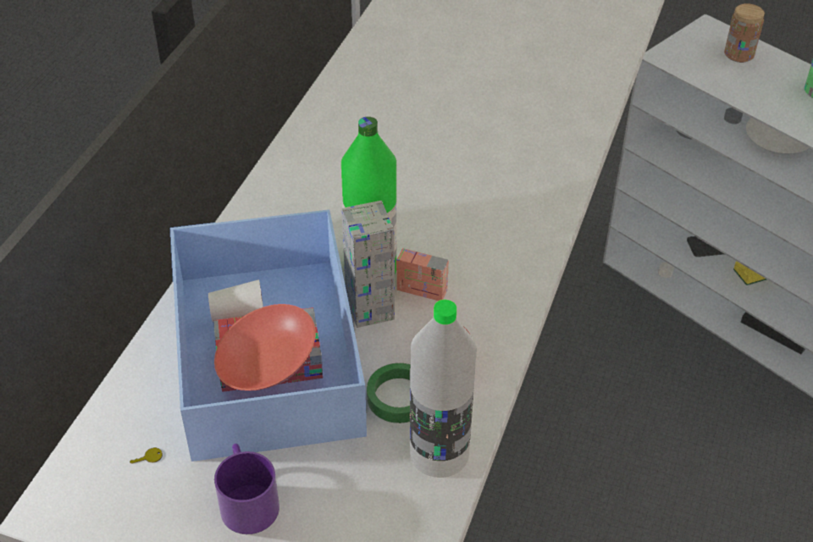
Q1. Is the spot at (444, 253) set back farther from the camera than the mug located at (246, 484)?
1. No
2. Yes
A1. 2. Yes

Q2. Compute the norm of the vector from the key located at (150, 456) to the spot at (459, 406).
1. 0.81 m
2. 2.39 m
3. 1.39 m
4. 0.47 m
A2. 4. 0.47 m

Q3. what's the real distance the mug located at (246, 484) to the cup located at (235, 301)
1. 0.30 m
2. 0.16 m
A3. 1. 0.30 m

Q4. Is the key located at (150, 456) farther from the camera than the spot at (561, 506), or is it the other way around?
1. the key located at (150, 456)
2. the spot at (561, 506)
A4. 2. the spot at (561, 506)

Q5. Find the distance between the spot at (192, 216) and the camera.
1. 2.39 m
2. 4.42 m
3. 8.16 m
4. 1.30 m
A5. 1. 2.39 m

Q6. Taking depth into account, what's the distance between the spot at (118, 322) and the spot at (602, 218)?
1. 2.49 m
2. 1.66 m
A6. 2. 1.66 m

